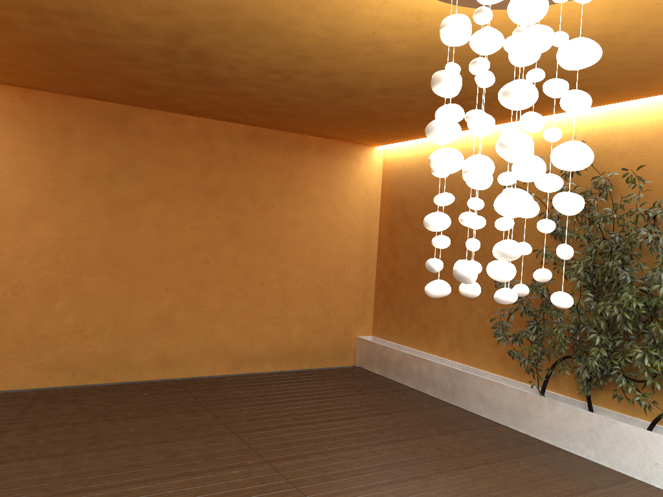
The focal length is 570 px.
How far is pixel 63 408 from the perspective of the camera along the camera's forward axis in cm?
522

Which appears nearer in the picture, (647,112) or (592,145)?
(647,112)

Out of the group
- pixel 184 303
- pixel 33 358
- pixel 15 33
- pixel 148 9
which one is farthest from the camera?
pixel 184 303

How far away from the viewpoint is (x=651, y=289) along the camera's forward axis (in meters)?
4.19

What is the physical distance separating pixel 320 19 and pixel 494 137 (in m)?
3.32

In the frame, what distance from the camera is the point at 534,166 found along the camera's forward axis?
257cm

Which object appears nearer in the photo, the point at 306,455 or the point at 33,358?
the point at 306,455

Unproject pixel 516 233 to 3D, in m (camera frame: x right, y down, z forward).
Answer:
(1.88, -0.15, 5.85)

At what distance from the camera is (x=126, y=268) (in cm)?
624

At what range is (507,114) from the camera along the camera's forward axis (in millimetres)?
5505

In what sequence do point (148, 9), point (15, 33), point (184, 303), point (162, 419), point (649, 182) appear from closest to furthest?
point (148, 9) → point (15, 33) → point (649, 182) → point (162, 419) → point (184, 303)

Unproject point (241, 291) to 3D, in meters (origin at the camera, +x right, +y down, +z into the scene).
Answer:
(-1.08, 0.52, 6.93)

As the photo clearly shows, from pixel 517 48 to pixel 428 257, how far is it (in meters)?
4.81

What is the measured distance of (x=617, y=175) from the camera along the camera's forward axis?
16.2 ft

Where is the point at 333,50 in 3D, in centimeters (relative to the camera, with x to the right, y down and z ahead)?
(1, -136, 395)

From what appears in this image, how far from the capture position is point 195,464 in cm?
416

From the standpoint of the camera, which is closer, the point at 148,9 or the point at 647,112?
the point at 148,9

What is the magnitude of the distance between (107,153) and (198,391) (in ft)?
8.84

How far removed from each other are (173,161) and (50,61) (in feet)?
6.35

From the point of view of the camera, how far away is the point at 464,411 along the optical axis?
19.4 feet

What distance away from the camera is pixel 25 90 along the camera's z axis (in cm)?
567

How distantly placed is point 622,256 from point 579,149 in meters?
2.77

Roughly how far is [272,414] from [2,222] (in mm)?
3230
